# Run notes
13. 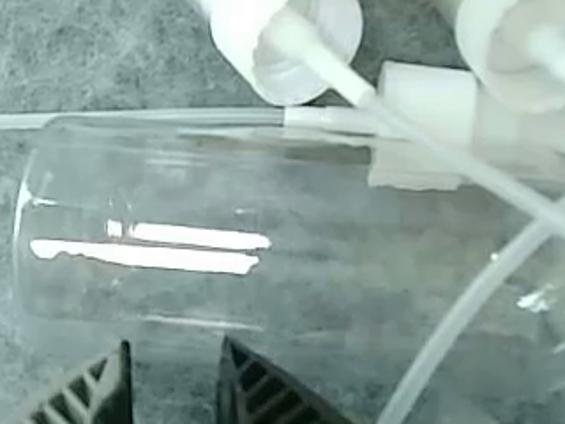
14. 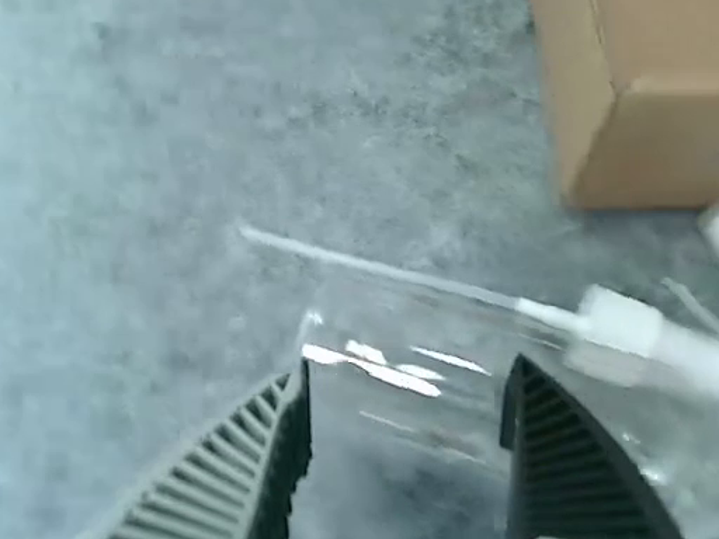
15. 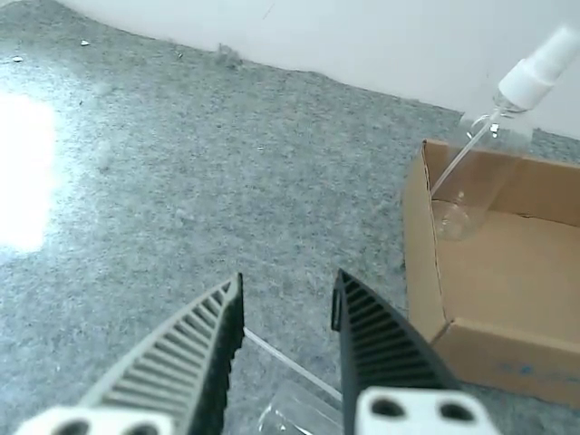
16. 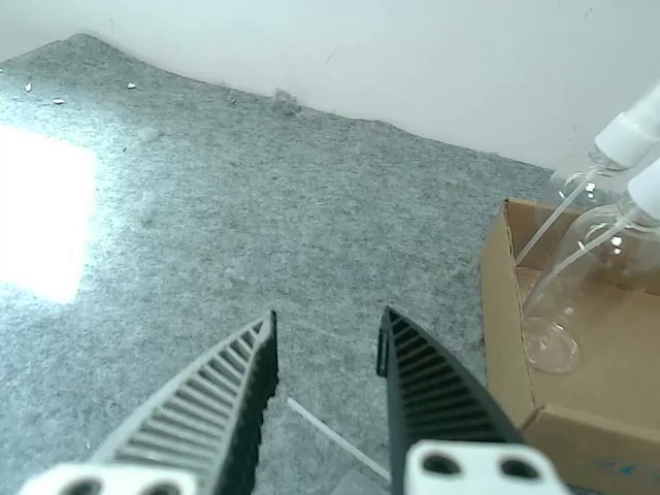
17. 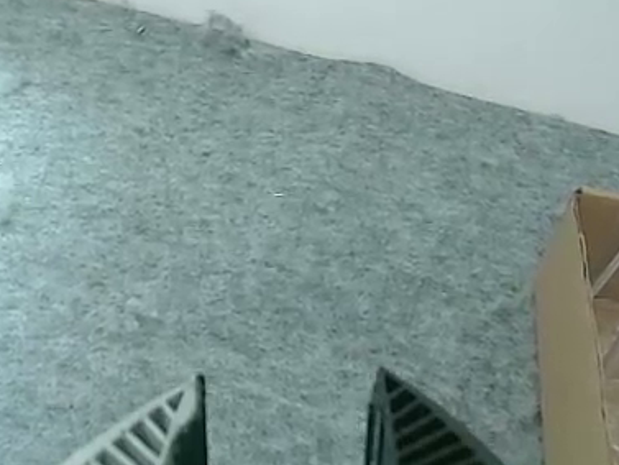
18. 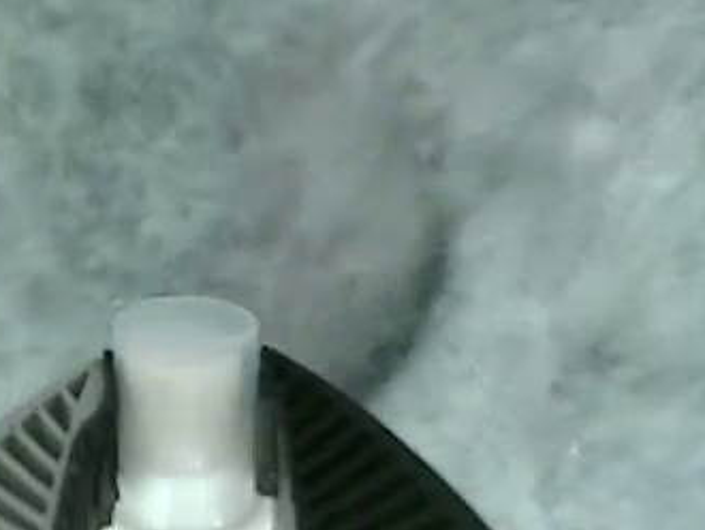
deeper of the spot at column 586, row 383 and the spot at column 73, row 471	spot at column 586, row 383
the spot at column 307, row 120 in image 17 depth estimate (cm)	48.1
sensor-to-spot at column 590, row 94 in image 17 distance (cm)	53.8
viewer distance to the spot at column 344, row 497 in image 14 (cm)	16.6
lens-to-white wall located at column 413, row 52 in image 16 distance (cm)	50.2
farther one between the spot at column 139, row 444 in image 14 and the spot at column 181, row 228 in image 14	spot at column 181, row 228 in image 14
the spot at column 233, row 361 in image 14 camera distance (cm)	18.3
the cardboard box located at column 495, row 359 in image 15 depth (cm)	25.0
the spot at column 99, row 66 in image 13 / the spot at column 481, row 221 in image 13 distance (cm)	7.9
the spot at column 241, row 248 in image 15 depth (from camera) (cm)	33.8
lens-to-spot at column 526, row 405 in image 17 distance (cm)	34.5
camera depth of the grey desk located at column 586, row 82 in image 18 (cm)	11.5
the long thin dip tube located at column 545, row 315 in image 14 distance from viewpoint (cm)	17.6
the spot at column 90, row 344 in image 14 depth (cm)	18.8
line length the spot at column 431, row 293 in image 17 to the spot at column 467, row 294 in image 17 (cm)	2.0
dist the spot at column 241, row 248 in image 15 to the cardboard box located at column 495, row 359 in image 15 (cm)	19.7
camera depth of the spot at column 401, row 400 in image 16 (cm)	10.3
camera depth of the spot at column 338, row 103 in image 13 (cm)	14.7
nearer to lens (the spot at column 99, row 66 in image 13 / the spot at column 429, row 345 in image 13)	spot at column 429, row 345 in image 13
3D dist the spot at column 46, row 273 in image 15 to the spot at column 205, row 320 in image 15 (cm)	25.7
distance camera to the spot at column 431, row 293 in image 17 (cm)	39.1
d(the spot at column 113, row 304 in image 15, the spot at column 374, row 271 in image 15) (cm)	20.4
